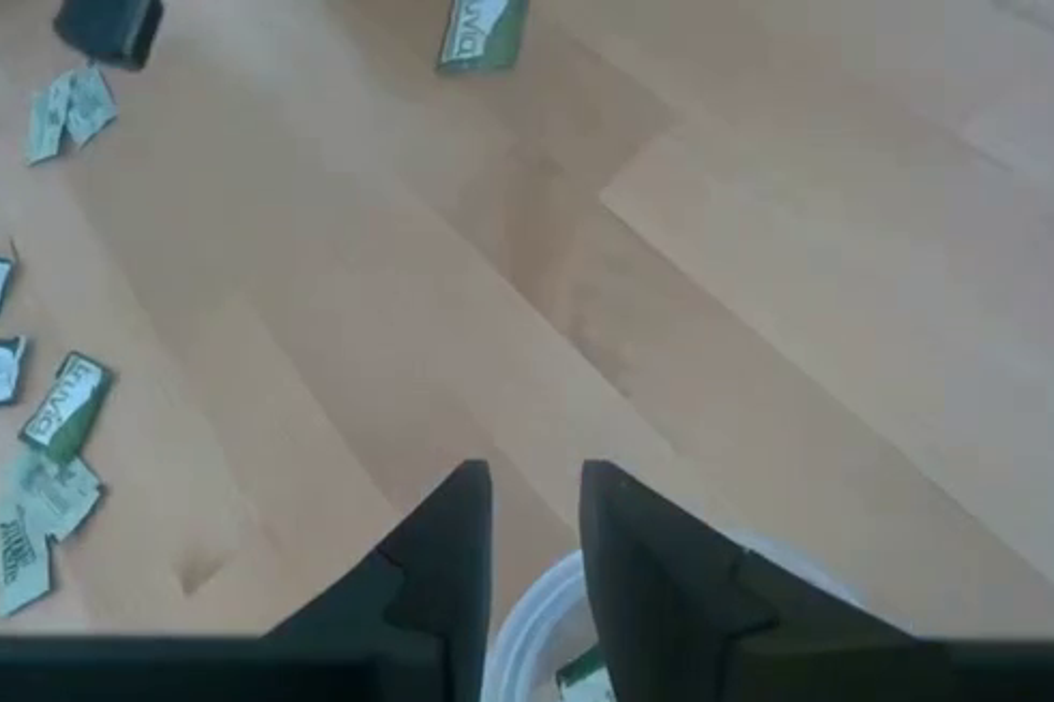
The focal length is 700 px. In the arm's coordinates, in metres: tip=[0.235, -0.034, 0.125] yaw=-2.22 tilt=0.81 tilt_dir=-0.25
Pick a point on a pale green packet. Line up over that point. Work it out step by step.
Pale green packet: pixel (479, 50)
Going straight down, the gripper lands at: (649, 582)
Gap right in the image ≈ -0.052 m
Gap up in the image ≈ 0.237 m
Image right, in the arm's axes = (cos(yaw), sin(yaw)) = (cos(-2.22), sin(-2.22)) = (-0.605, -0.797)
Image up, in the arm's axes = (-sin(yaw), cos(yaw)) = (0.797, -0.605)
Move = gap right * image right + gap up * image up = -0.052 * (-0.605, -0.797) + 0.237 * (0.797, -0.605) = (0.220, -0.102) m
New position = tip + move = (0.235, -0.034) + (0.220, -0.102) = (0.455, -0.136) m
Distance to move = sqrt(0.220^2 + (-0.102)^2) = 0.242 m
Already lined up (within 0.02 m)? 0.242 >= 0.02, so no
